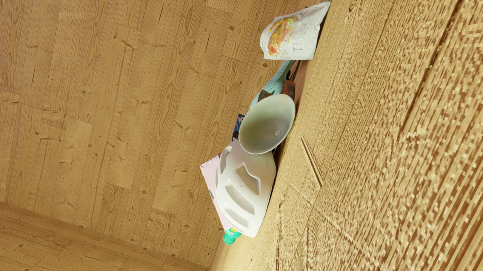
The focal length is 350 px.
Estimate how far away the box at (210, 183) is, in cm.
110.9
